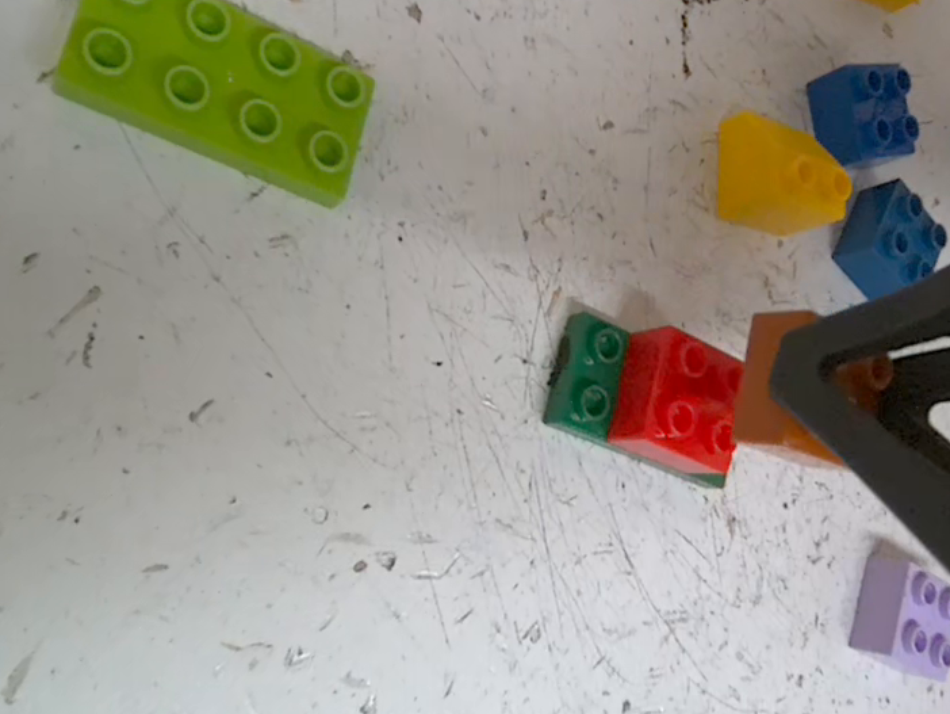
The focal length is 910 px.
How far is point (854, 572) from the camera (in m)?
0.33
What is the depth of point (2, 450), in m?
0.18
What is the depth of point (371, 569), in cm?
22.5
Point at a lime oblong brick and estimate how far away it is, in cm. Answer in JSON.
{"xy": [169, 61], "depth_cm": 19.9}
